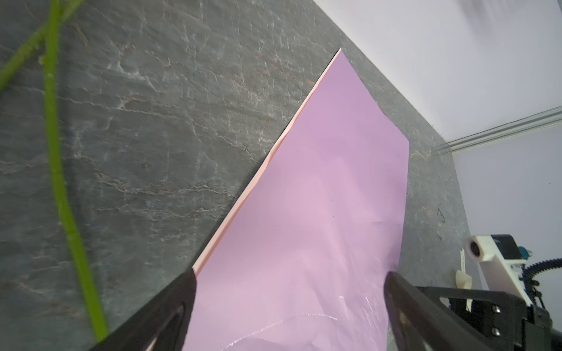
Operator: Where's the lilac wrapping sheet at column 303, row 257 relative to the claw, left or right?
Robot: right
Operator: Would the hand remain short of the lilac wrapping sheet at column 303, row 257 following a 200 millimeters forward move along its axis?
Robot: nope
